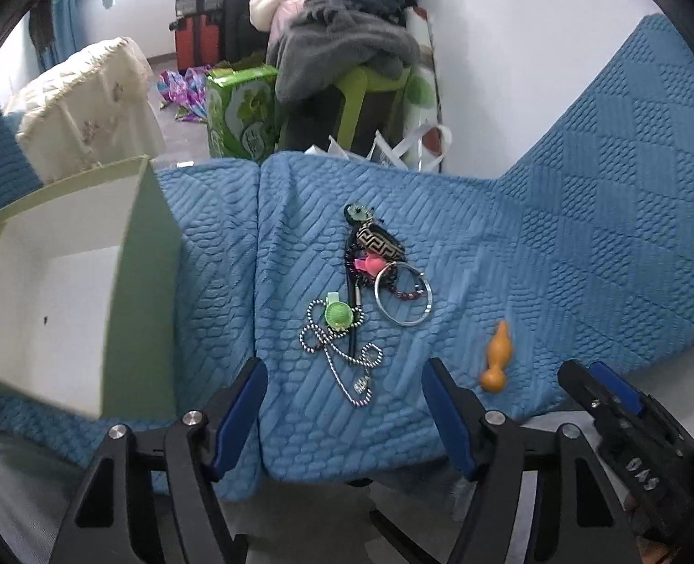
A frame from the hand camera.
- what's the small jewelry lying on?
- It's lying on a blue quilted cover.
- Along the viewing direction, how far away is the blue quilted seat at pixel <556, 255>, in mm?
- about 307 millimetres
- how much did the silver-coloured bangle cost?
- I can't tell its price from a photo.
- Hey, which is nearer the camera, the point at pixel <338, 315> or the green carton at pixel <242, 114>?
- the point at pixel <338, 315>
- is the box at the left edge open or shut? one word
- Open
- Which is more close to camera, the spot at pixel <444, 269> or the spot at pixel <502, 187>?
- the spot at pixel <444, 269>
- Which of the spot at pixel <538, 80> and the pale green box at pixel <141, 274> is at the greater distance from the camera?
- the spot at pixel <538, 80>
